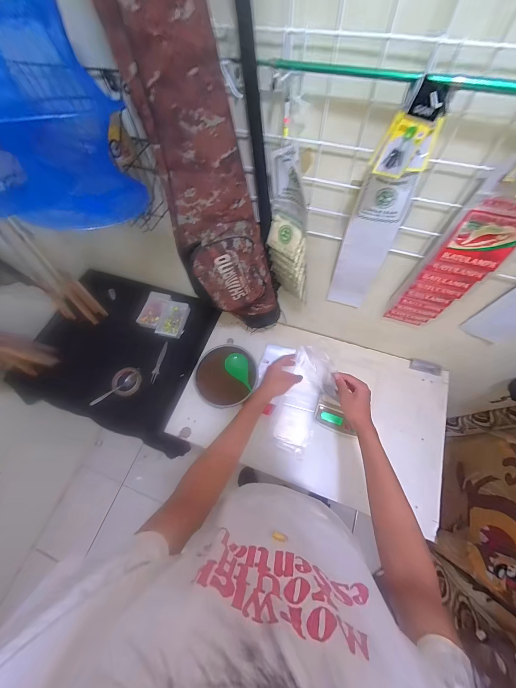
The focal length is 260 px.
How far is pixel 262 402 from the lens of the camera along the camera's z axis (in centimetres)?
57.5

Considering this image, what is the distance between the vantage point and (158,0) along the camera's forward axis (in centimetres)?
28.3

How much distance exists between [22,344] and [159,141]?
94.7cm

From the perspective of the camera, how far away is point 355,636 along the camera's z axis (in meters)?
0.24

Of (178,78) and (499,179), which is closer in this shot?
(178,78)

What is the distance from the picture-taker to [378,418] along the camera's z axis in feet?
2.70

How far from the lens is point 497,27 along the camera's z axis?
27.3cm

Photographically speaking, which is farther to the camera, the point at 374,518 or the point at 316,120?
the point at 374,518

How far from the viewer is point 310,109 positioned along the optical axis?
15.19 inches

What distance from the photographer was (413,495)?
726 millimetres

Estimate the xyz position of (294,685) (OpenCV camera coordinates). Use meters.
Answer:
(0.029, 0.274, 0.207)

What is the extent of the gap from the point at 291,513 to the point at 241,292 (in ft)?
1.60

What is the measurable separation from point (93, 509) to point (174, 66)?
1.79m

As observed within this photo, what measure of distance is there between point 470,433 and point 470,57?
1.23 meters

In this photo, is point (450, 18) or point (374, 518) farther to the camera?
point (374, 518)

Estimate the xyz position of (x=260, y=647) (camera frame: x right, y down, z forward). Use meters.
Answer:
(0.002, 0.261, 0.222)

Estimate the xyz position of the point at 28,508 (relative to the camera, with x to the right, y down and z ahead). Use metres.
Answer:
(-1.090, 0.782, 1.228)

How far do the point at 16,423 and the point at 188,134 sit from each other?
1270 mm

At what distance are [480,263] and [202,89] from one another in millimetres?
527

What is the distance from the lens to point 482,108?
32.6 cm

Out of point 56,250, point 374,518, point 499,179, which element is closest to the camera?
point 499,179

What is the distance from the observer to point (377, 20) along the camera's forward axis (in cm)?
30.1

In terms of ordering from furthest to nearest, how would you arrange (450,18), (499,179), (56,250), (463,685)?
1. (56,250)
2. (499,179)
3. (450,18)
4. (463,685)
